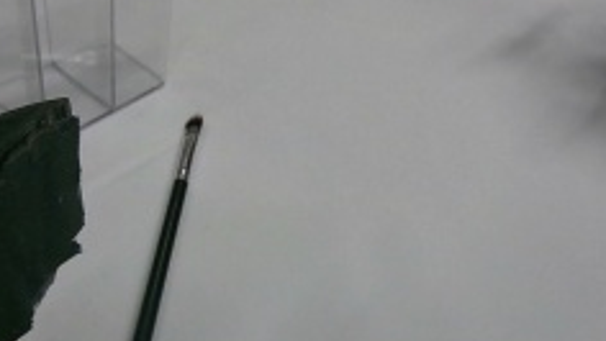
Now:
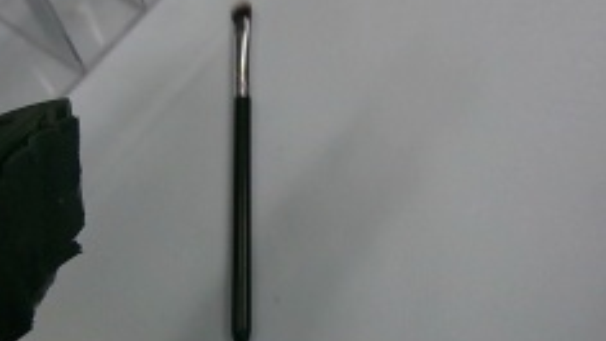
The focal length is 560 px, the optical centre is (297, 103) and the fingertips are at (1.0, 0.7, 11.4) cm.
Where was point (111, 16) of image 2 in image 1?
[84, 110]
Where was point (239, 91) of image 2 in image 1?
[179, 177]
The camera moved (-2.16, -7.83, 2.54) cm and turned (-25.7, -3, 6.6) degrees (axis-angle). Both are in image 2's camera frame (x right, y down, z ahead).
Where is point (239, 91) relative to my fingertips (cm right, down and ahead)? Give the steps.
Same point in image 1: (179, 177)
Lens distortion: small
Corrected for the turn = (179, 177) rotated by (25.7, 3, -6.6) degrees = (200, -68)
Shift in y = -68 - 91 = -159 px
Pixels from centre = -68 - 103 = -171 px
Depth = (focal length * move down - pixels from centre * move ahead) / shift = (560 * (-7.83) - (-171) * 2.54) / (-159) = (-4384.8 - (-434.34)) / (-159) = -3950.46 / (-159) = 24.8 cm
Right of the camera = (x - centre x) * depth / focal length = (239 - 297) * 24.8 / 560 = -2.6 cm
Down from the camera = (y - centre y) * depth / focal length = (91 - 103) * 24.8 / 560 = -0.5 cm
Offset = (right, down, depth) - fingertips = (-2.6, -0.5, 24.8) - (1.0, 0.7, 11.4) = (-3.6, -1.2, 13.4) cm
Between the fingers? no
